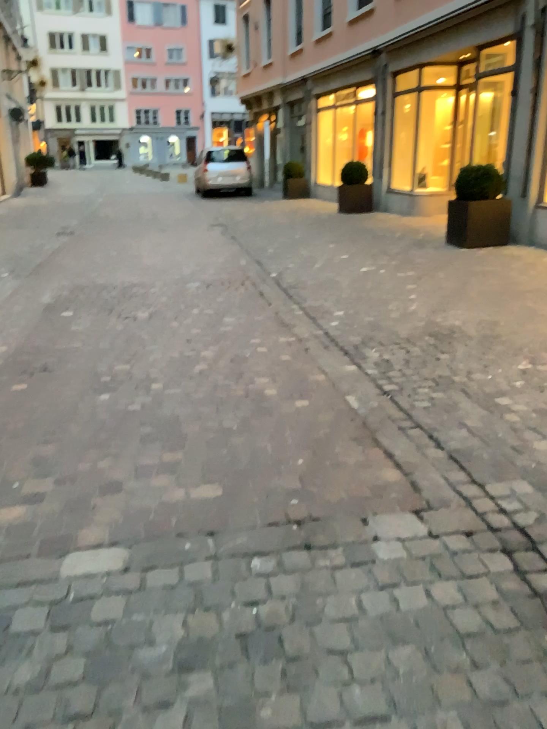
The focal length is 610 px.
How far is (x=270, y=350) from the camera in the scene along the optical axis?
4.16 metres

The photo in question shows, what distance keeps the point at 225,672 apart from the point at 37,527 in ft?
3.21

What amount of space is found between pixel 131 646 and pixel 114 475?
38.4 inches

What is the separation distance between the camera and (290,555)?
6.60 ft

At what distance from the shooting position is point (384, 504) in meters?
2.32

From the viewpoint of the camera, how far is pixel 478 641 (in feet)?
5.49

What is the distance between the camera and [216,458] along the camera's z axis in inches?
105

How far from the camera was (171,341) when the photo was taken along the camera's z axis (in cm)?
436

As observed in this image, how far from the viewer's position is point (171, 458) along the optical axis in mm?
2676

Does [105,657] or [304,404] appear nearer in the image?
[105,657]

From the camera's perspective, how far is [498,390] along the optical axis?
11.1ft

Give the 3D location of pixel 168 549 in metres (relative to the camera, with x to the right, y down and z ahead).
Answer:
(-0.35, 0.65, 2.05)

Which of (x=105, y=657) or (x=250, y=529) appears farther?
(x=250, y=529)

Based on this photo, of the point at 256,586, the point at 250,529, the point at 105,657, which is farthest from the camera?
the point at 250,529

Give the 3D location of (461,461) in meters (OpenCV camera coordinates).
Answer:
(0.82, 0.45, 2.64)

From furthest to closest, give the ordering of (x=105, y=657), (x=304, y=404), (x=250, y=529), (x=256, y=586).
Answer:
(x=304, y=404), (x=250, y=529), (x=256, y=586), (x=105, y=657)

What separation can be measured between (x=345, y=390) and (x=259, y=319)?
5.46 feet

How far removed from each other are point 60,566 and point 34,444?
39.1 inches

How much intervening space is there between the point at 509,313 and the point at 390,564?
11.2 ft

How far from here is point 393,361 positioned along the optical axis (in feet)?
12.8

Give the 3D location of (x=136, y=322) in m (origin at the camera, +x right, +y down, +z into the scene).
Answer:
(-1.09, -0.28, 4.90)

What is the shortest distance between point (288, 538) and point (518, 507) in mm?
885
